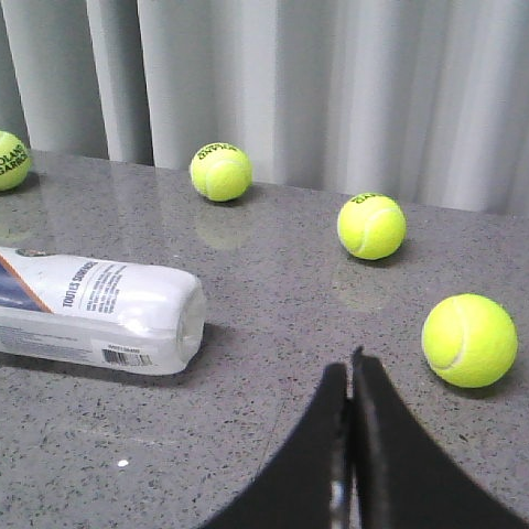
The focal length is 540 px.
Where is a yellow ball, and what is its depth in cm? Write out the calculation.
Pixel: (468, 338)
Opposite edges: (422, 340), (517, 340)
Apparent size = 517 - 422 = 95 px
True size: about 6.6 cm
Distance from the camera = focal length * true size / apparent size = 540 * 6.6 / 95 = 37.5 cm
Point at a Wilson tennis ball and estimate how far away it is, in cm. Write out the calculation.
Pixel: (220, 170)
Opposite edges: (190, 172), (251, 172)
Apparent size = 251 - 190 = 61 px
True size: about 6.8 cm
Distance from the camera = focal length * true size / apparent size = 540 * 6.8 / 61 = 60.2 cm
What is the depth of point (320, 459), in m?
0.077
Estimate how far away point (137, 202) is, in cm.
62.3
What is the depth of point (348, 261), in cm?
54.4
